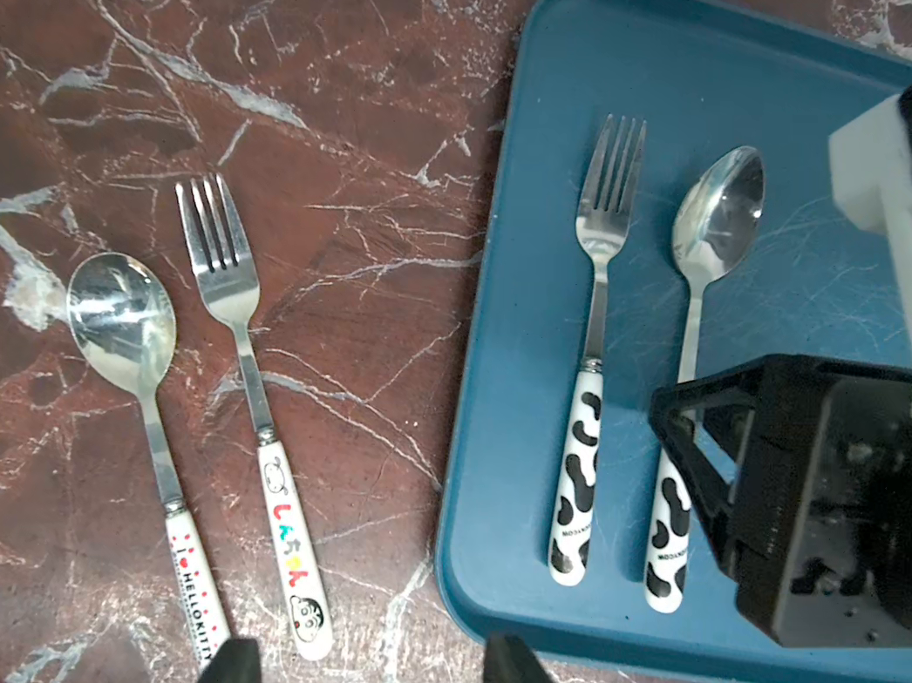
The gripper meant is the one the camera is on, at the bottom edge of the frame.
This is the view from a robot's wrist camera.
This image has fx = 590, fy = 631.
> If the end effector travels 4in straight along where it's pointed, does it stop short of the cow-handled fork @ (608,216)? Reply YES or NO.
YES
> up or down in the picture so the gripper points at the cow-handled fork @ (608,216)
Shift up, then it points at the cow-handled fork @ (608,216).
> Where does the cow-handled fork @ (608,216) sit, left or right, with respect to the gripper?
I'm going with right.
